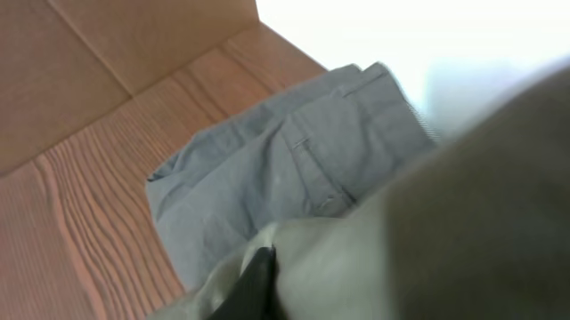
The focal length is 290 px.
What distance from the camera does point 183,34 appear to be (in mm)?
377

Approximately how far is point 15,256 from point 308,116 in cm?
33.2

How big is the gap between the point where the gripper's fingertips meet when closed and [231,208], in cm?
16.9

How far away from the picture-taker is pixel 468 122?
239 mm

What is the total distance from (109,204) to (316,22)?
0.305 meters

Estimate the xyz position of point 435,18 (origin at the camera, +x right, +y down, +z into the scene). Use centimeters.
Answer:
(10.7, -10.3, 20.7)

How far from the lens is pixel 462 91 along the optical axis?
22.5cm

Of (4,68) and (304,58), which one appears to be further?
(304,58)

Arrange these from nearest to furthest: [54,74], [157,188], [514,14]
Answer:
[514,14]
[157,188]
[54,74]

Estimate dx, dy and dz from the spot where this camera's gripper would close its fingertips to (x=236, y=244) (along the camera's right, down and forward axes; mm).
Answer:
(-42, 38, 152)

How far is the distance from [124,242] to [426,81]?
1.065 feet

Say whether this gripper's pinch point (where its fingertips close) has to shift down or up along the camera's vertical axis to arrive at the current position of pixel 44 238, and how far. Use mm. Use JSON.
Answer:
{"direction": "down", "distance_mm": 49}

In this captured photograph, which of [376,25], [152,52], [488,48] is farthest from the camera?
[152,52]

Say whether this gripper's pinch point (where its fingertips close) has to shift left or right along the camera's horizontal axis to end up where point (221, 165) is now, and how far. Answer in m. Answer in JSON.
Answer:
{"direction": "left", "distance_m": 0.062}

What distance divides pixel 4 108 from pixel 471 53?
0.444 meters

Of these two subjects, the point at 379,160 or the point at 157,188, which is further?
the point at 157,188

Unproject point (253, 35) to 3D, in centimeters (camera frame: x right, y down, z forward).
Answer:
(-5.0, -18.5, 42.3)

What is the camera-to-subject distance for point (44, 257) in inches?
11.45

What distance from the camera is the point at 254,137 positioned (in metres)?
0.287

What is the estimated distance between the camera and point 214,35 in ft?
1.326

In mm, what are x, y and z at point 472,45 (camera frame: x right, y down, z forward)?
(127, -79, 197)

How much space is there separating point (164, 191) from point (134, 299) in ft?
0.328

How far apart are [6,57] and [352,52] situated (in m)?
0.345

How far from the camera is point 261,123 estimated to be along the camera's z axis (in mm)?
299

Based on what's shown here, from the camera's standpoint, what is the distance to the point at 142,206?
0.306 metres

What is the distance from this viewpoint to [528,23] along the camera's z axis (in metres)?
0.163
